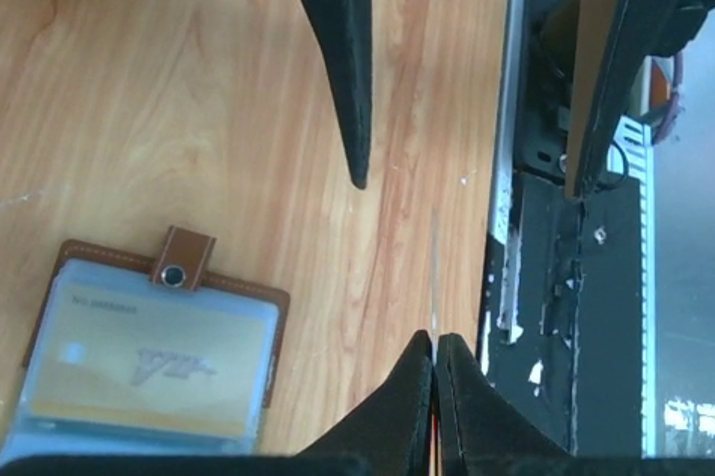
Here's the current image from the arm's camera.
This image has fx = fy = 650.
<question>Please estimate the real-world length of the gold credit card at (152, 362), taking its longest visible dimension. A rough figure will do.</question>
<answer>0.09 m</answer>
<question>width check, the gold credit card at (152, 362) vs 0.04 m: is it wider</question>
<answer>Yes</answer>
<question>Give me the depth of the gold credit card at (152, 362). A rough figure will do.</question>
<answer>0.28 m</answer>
